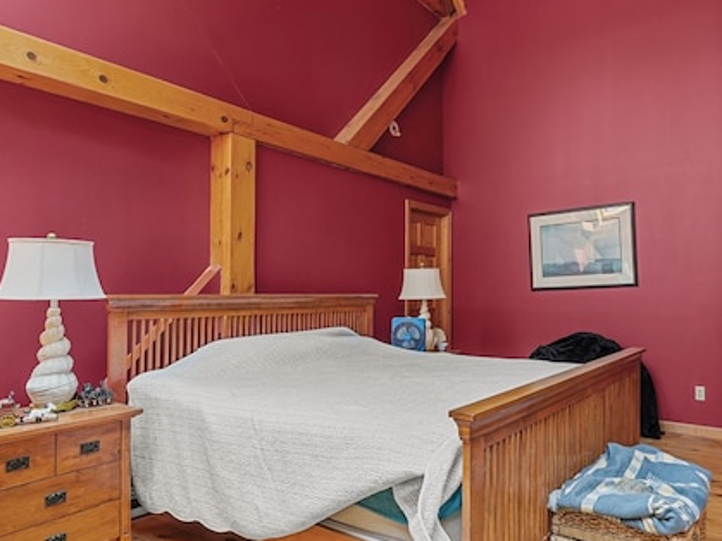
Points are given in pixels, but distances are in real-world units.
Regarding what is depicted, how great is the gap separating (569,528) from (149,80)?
2.89 metres

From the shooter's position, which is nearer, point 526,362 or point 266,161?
point 526,362

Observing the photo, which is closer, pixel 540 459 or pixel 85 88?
pixel 540 459

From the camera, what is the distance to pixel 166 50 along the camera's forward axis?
132 inches

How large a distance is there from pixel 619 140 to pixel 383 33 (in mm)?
2216

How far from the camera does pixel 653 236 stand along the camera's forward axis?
4.19m

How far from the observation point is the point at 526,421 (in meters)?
1.71

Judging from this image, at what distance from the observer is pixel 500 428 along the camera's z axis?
1556mm

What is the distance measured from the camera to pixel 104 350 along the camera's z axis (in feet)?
9.96

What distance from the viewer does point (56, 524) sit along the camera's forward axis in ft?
6.90

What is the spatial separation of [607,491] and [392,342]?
265cm

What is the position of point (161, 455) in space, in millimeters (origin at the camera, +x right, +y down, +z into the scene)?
(-836, 790, 2400)

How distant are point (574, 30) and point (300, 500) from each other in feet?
14.9

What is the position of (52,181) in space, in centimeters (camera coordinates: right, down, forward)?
(-148, -42, 286)

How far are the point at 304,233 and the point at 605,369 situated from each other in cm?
235

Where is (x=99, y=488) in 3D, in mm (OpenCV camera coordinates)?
(-1014, 859, 2239)

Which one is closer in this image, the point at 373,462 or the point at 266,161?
the point at 373,462

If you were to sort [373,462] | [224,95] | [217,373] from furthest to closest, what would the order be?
[224,95]
[217,373]
[373,462]

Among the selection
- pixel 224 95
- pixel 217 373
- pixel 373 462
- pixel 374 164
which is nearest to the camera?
pixel 373 462

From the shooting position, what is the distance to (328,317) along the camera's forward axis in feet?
12.8

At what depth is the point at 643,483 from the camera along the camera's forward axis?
1859mm

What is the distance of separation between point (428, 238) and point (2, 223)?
3.42 meters

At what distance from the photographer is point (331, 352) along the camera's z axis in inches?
126
